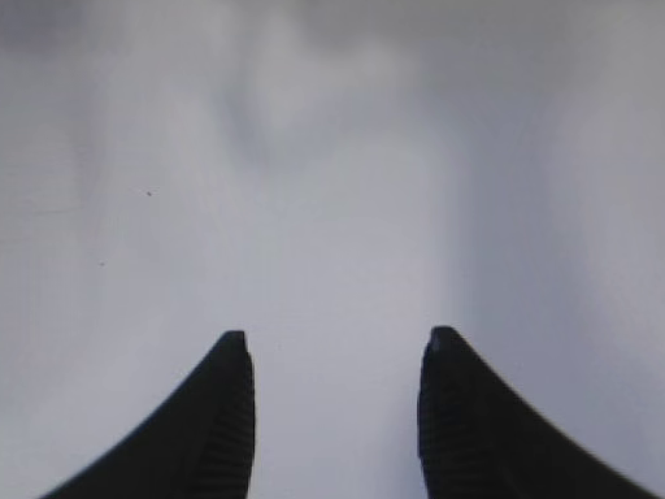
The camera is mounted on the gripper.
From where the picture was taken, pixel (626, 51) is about 27 centimetres away.
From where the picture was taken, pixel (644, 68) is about 27 centimetres away.
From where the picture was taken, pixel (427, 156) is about 28 centimetres away.
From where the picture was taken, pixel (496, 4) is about 27 centimetres away.
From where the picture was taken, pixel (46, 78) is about 29 centimetres away.
